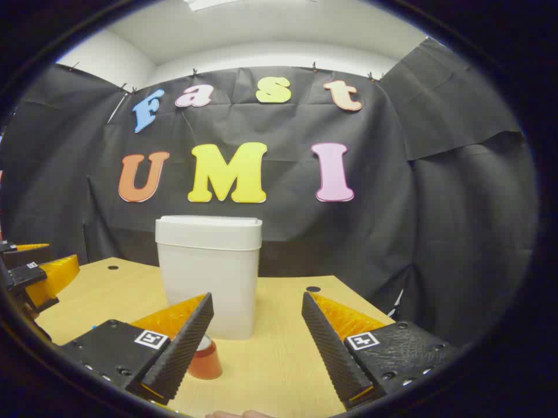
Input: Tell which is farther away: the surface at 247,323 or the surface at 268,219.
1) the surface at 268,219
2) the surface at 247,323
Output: 1)
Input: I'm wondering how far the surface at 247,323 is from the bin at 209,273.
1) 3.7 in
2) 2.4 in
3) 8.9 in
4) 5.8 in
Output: 4)
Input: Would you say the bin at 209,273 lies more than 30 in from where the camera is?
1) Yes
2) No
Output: 2)
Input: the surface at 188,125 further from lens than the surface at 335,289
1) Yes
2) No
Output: 1)
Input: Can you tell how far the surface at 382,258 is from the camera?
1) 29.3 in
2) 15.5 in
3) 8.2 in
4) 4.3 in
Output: 1)
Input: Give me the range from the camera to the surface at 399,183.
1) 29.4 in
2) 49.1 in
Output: 1)
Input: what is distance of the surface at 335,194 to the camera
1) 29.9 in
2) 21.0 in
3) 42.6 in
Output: 1)
